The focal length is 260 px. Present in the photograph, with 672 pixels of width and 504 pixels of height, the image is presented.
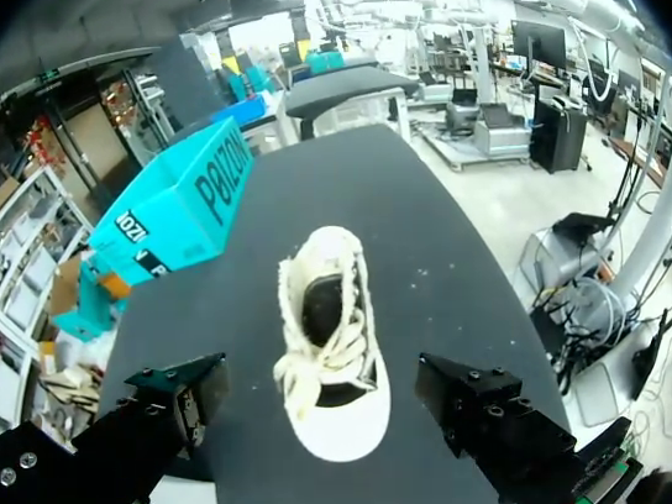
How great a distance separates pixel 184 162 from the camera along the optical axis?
67.2cm

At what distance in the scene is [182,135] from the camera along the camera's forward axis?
1.269 metres

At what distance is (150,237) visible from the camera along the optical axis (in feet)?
1.249

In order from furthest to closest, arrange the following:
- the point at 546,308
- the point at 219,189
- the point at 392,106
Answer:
the point at 392,106 > the point at 546,308 > the point at 219,189

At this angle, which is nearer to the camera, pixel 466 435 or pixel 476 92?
pixel 466 435

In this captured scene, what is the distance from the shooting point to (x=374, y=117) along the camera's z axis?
2.519 meters

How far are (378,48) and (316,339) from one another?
541.4 centimetres

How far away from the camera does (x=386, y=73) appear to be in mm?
1417

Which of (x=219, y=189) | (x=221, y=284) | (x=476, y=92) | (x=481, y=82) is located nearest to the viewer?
(x=221, y=284)

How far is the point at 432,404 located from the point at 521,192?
6.124ft

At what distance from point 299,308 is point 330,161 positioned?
439 millimetres

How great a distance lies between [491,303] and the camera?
0.260 meters

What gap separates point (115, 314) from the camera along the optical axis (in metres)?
1.236

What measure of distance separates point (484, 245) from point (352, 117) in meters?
2.790

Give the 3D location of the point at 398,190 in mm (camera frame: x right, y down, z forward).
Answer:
(109, -108, 441)

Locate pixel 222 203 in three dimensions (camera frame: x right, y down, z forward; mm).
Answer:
(-222, -100, 478)

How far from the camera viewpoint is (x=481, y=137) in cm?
162.0

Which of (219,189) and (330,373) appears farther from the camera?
(219,189)

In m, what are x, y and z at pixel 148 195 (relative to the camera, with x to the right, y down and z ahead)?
(-0.508, -0.165, 0.571)

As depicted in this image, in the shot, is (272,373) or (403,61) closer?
(272,373)

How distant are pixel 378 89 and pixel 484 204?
913mm

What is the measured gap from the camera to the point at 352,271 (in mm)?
213

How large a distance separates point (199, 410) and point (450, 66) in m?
4.571
